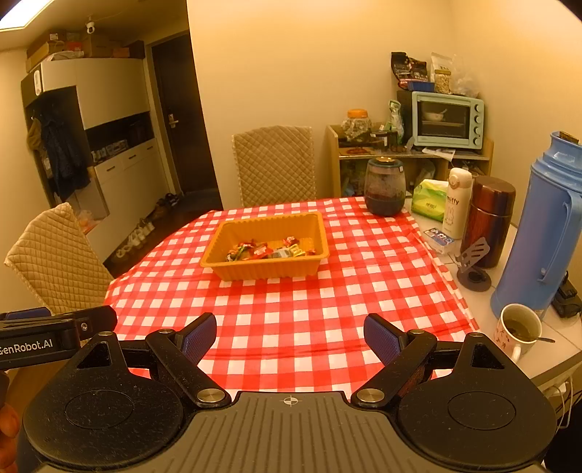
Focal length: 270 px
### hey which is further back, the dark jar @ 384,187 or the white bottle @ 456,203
My answer is the dark jar.

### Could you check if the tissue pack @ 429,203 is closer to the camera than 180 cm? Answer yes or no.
yes

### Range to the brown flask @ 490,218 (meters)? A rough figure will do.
It's about 0.48 m away.

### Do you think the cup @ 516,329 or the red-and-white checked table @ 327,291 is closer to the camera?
The cup is the nearer one.

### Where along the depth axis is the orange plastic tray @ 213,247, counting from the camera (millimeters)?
It's about 628 mm away.

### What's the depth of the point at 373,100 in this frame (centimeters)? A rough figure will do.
The depth is 140 cm.

